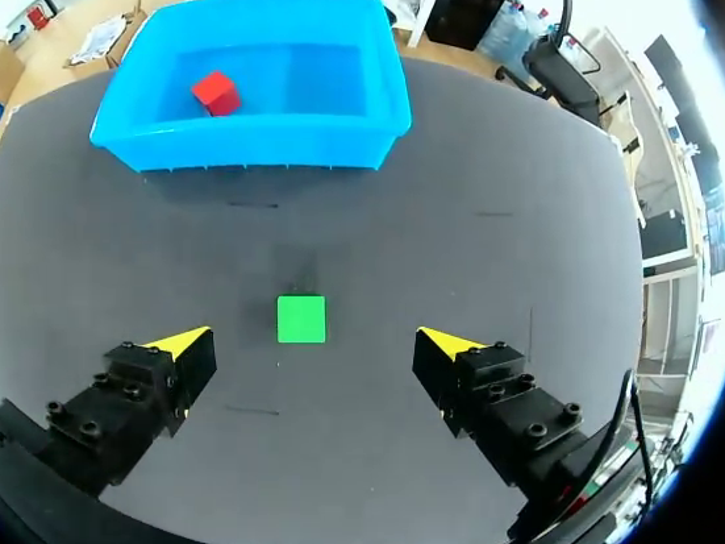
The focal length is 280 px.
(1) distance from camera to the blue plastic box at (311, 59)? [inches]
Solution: The camera is 9.3 inches from the blue plastic box at (311, 59).
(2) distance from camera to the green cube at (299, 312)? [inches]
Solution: The camera is 6.4 inches from the green cube at (299, 312).
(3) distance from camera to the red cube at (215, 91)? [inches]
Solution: The camera is 7.5 inches from the red cube at (215, 91).
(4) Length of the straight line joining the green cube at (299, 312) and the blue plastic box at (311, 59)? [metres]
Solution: Estimated: 0.231 metres.
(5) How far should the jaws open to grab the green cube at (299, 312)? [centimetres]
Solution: roughly 2.8 centimetres
